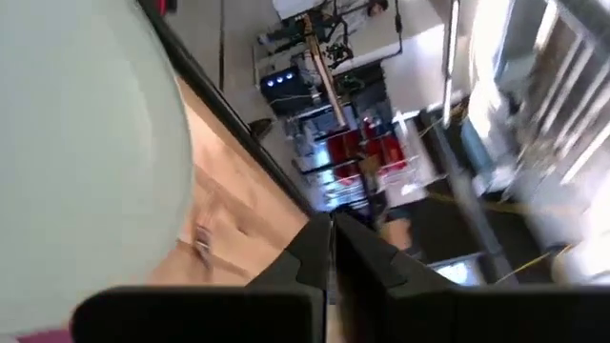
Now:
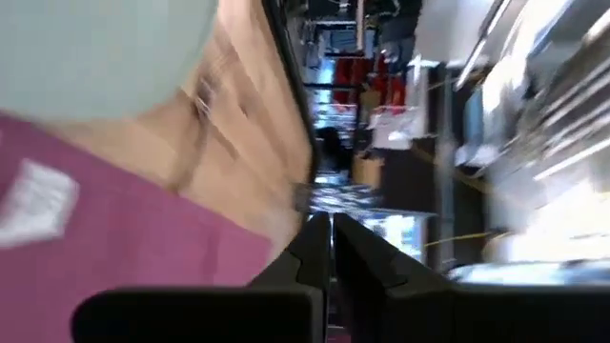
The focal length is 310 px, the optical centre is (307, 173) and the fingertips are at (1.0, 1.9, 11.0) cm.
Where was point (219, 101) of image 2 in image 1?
[217, 234]
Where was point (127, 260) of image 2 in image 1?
out of view
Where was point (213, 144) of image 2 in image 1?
[220, 274]
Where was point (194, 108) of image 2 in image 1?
[195, 250]
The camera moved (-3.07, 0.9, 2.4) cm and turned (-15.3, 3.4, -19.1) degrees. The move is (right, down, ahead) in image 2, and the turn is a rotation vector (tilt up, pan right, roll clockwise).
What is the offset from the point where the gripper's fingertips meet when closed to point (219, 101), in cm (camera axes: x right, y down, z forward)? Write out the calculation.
In image 1: (217, 234)
Lens distortion: small
With the camera's turn undone = (217, 234) rotated by (15.3, -3.4, 19.1) degrees = (196, 116)
Shift in x = 196 - 219 = -23 px
Pixels from centre = 196 - 307 = -111 px
Depth = (focal length × move right - pixels from centre × move ahead) / shift = (310 × (-3.07) - (-111) × 2.4) / (-23) = (-951.7 - (-266.4)) / (-23) = -685.3 / (-23) = 29.8 cm
Right of the camera = (x - centre x) × depth / focal length = (219 - 307) × 29.8 / 310 = -8.5 cm
Down from the camera = (y - centre y) × depth / focal length = (101 - 173) × 29.8 / 310 = -6.9 cm
Offset = (right, down, depth) - fingertips = (-8.5, -6.9, 29.8) - (1.0, 1.9, 11.0) = (-9.5, -8.8, 18.8) cm
If I closed now, would that point be between the fingertips? no
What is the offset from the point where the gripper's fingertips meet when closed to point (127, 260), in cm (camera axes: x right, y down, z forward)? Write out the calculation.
In image 1: out of view, so can't triangulate
Estimated depth ≈ 18.8 cm
Right of the camera ≈ -11.1 cm
Down from the camera ≈ 5.3 cm
Offset = (right, down, depth) - fingertips = (-11.1, 5.3, 18.8) - (1.0, 1.9, 11.0) = (-12.1, 3.4, 7.8) cm
If I closed now, would that point be between the fingertips? no
